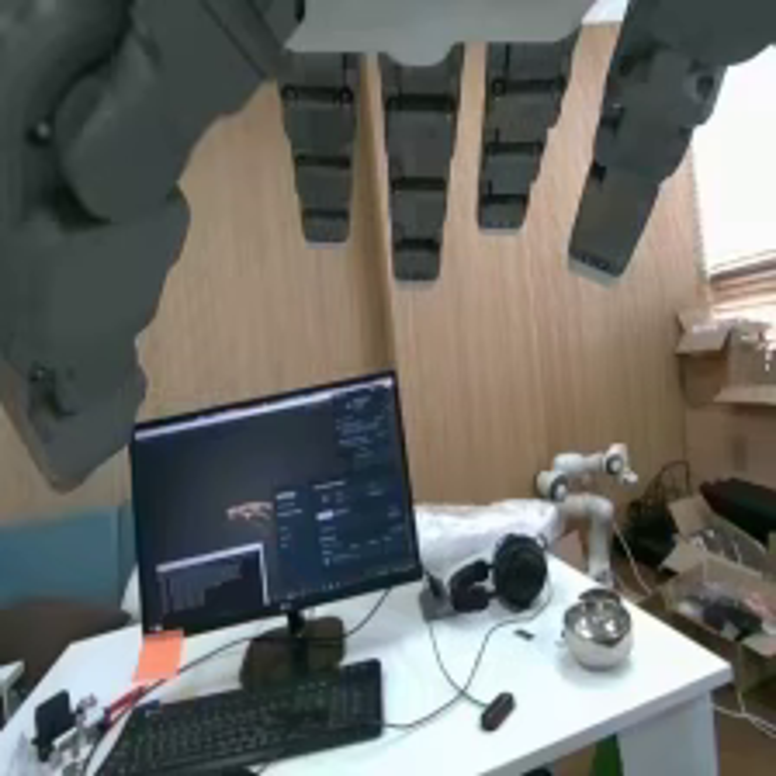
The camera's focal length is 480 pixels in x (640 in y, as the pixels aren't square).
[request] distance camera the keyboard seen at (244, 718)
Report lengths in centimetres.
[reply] ~76.6cm
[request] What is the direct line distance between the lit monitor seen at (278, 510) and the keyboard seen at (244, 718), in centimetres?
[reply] ~27.9cm
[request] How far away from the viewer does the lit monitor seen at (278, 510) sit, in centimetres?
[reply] ~93.4cm
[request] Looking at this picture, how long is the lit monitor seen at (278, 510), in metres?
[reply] ~0.533m
